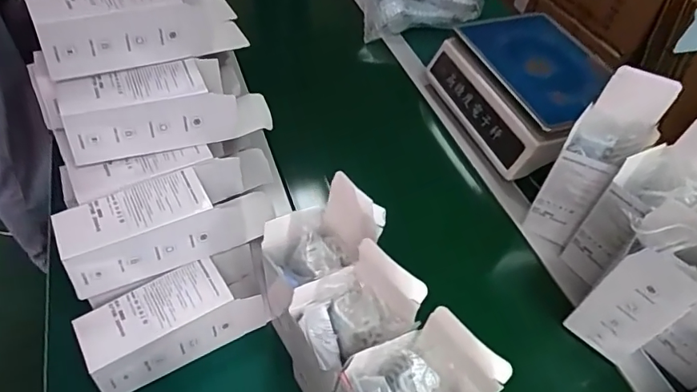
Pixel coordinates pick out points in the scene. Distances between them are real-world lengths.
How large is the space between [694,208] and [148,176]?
588mm

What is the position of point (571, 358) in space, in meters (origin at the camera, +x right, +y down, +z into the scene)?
(0.296, 0.217, 0.692)

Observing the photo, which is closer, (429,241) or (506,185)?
(506,185)

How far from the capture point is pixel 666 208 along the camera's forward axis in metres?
0.546

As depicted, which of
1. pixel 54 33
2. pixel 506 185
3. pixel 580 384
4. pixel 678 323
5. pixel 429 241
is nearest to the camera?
pixel 54 33

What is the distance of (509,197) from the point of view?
0.782 meters

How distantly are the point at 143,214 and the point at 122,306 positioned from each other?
10.5 centimetres

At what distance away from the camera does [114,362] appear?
0.493 m

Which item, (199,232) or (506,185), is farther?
(506,185)

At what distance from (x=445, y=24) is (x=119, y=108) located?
29.34 inches

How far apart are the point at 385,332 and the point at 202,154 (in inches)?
13.00

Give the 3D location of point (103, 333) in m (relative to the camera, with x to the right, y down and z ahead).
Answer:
(-0.262, 0.146, 0.511)

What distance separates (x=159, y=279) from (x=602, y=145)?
556 mm

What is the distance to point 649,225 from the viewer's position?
552 millimetres

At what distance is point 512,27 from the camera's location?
2.923 feet

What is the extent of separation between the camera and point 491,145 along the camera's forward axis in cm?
79.5

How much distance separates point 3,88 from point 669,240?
1.083 m

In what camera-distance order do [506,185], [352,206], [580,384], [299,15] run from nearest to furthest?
[352,206], [580,384], [506,185], [299,15]

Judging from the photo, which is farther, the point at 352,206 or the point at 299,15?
the point at 299,15

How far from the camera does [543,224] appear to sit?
28.34 inches

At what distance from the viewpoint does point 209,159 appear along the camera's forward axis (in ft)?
1.953

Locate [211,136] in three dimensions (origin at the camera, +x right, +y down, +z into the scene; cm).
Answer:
(-17.1, -7.4, 59.6)

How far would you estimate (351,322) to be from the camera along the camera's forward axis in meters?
0.458
